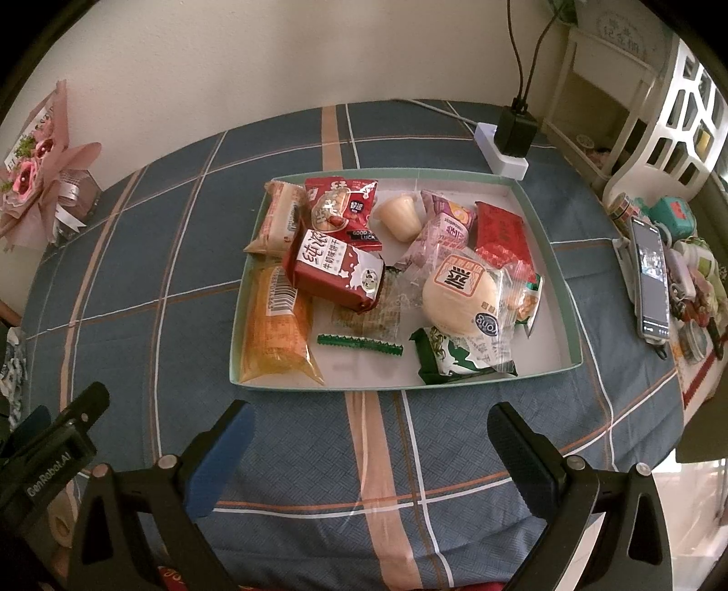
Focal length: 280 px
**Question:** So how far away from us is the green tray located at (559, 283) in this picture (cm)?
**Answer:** approximately 22.5 centimeters

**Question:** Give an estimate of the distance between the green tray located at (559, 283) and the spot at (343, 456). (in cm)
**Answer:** approximately 25.1 centimeters

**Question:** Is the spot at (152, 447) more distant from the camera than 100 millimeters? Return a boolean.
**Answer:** true

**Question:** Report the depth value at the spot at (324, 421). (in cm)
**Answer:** approximately 20.8 centimeters

